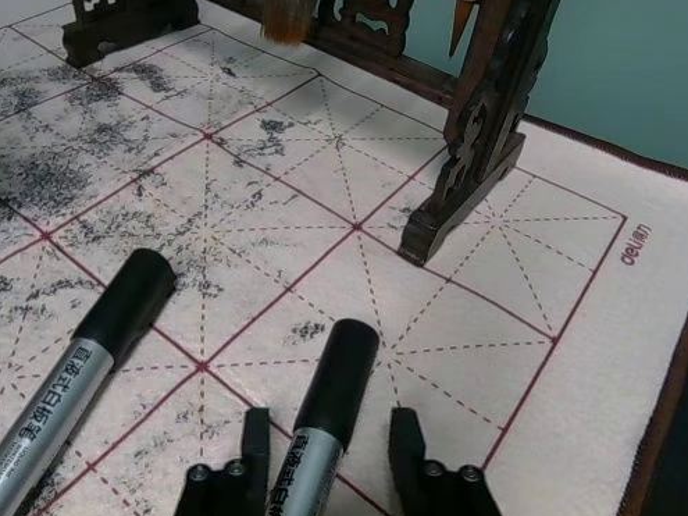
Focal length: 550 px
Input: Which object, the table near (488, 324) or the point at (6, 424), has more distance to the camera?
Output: the table near (488, 324)
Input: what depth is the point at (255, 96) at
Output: 32.6 cm
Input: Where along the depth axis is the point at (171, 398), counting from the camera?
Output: 18.9 cm
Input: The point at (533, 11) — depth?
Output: 20.0 cm
